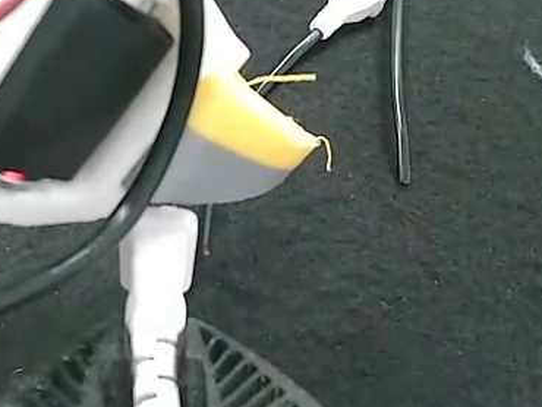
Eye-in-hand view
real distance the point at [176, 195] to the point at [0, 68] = 4.5 centimetres
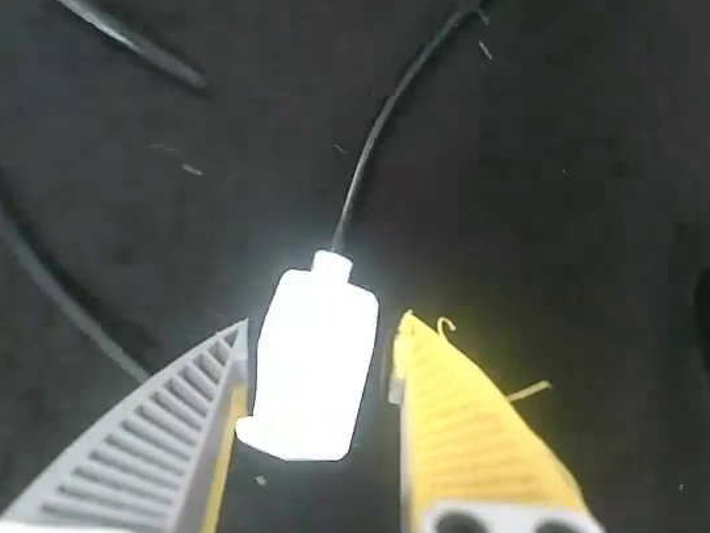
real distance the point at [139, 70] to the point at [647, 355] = 18.3 centimetres
